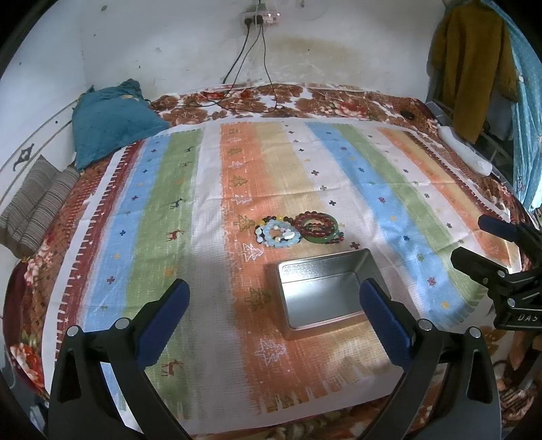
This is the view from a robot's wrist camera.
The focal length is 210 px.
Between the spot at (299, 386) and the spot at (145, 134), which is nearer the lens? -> the spot at (299, 386)
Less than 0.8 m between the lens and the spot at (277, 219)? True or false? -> true
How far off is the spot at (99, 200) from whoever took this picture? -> 0.412 m
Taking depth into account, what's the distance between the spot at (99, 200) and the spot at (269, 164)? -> 0.483 m
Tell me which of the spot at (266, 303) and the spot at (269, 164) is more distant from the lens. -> the spot at (269, 164)
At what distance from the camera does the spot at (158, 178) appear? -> 0.475 m
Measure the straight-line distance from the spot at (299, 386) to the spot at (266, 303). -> 0.131 m
